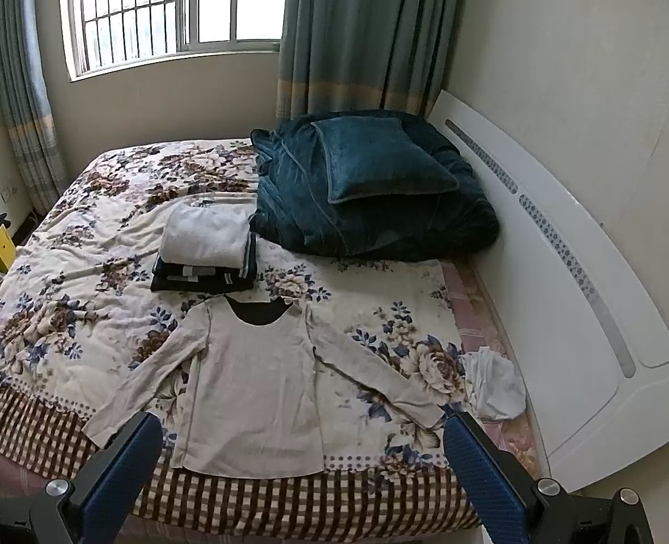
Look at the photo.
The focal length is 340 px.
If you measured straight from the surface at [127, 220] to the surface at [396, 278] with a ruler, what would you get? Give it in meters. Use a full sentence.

Taking depth into account, the surface at [127, 220] and the surface at [396, 278] are 1.004 meters apart.

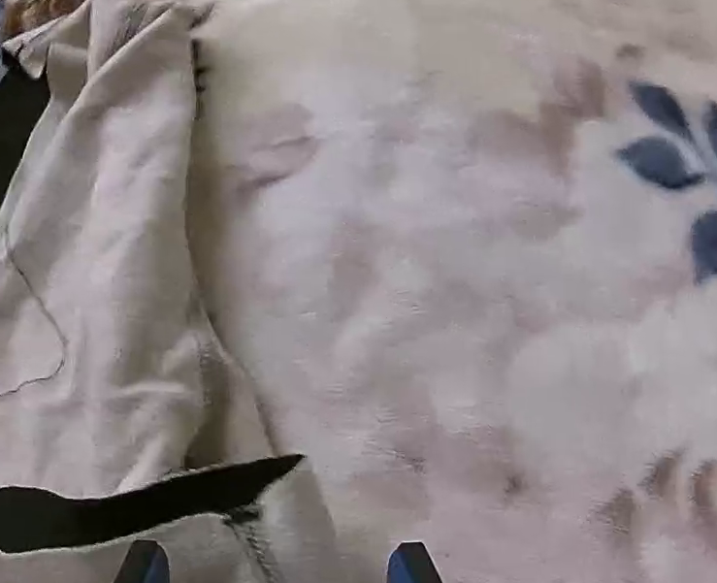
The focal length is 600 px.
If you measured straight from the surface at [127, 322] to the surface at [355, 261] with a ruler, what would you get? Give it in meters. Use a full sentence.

Taking depth into account, the surface at [127, 322] and the surface at [355, 261] are 0.066 meters apart.

